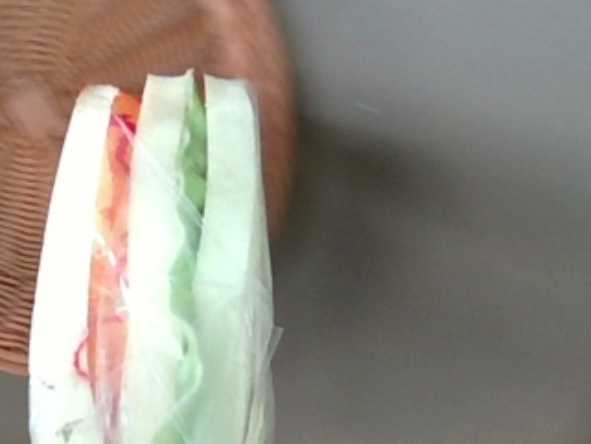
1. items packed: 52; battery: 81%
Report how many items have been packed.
52 items have been packed.
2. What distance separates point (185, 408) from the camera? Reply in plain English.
From the lens, point (185, 408) is about 5.6 in away.
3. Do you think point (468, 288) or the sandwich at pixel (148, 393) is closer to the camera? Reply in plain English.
Out of point (468, 288) and the sandwich at pixel (148, 393), closest to the camera is the sandwich at pixel (148, 393).
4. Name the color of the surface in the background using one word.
Gray
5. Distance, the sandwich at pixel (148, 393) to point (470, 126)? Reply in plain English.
The actual distance between the sandwich at pixel (148, 393) and point (470, 126) is close to 10.3 in.
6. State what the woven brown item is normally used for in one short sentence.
It is normally used for holding or carrying things.
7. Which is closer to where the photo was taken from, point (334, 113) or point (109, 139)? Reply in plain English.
Weighing point (334, 113) against point (109, 139) for camera distance, the nearer is point (109, 139).
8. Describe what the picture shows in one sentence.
A plastic-wrapped sandwich on white bread with orange and green fillings is seen close up, with a round brown woven item behind it on a gray surface.
